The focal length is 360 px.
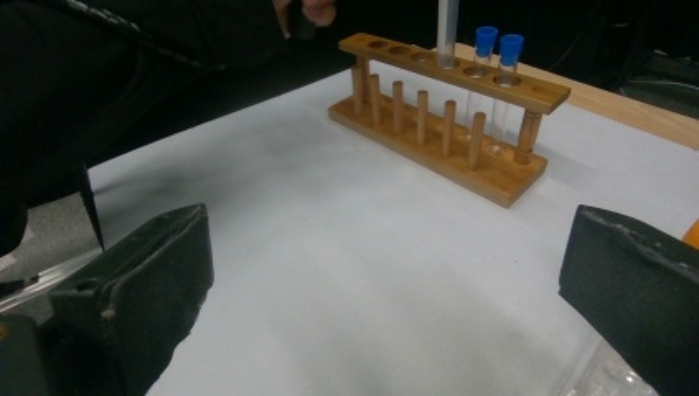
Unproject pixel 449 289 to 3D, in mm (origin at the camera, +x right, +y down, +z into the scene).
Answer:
(72, 67, 259)

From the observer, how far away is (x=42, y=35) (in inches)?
8.80

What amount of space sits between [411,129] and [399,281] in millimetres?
182

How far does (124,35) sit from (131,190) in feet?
0.64

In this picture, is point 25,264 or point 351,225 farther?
point 25,264

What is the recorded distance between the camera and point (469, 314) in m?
0.24

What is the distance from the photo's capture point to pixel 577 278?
82 millimetres

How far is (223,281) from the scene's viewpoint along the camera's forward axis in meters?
0.28

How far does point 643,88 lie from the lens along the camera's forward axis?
1.55 m

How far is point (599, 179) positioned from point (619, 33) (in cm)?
143.9

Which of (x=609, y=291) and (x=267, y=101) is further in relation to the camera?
(x=267, y=101)

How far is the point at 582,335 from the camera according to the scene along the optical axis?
0.738 feet

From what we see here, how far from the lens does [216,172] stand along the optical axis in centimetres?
39.1

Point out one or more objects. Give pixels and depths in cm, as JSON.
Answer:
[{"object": "rack", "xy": [445, 124], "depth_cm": 31.9}]

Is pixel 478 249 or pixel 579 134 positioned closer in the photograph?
pixel 478 249

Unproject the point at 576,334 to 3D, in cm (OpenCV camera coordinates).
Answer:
(14.5, 8.7, 22.6)

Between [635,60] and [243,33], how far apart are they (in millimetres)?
1629

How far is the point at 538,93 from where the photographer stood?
0.922ft
